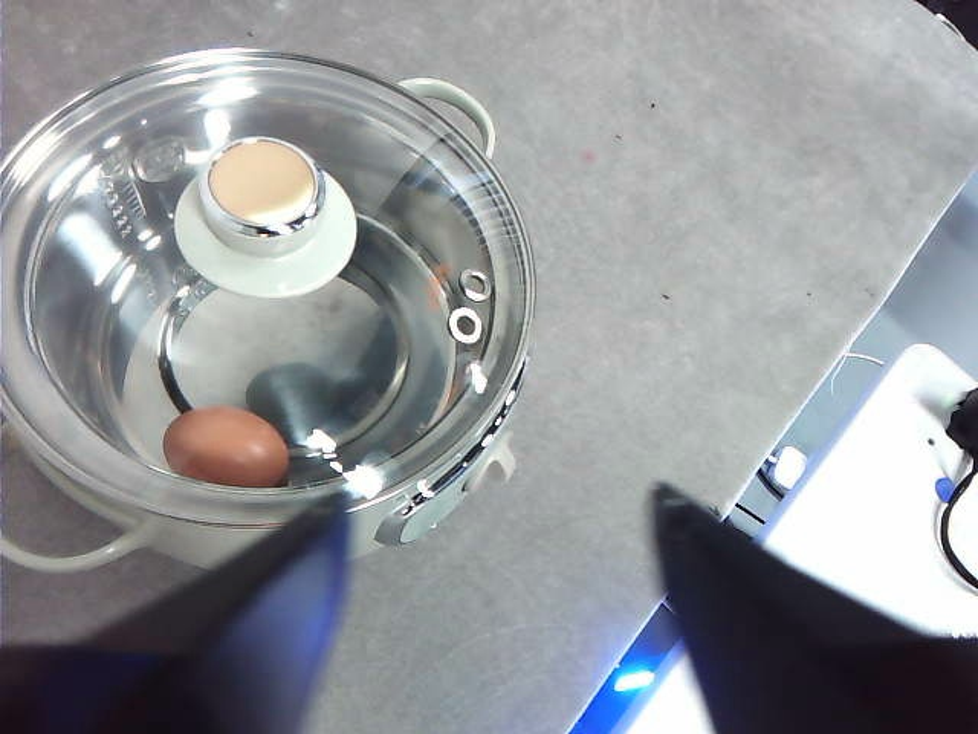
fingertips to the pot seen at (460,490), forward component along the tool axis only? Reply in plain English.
Approximately 0.186 meters.
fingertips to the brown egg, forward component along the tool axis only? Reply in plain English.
Approximately 0.173 meters.
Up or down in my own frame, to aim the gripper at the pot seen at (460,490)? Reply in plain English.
Move down.
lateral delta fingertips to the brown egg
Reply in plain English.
It comes to 0.127 meters to the left.
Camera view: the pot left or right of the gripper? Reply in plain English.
I'm going with left.
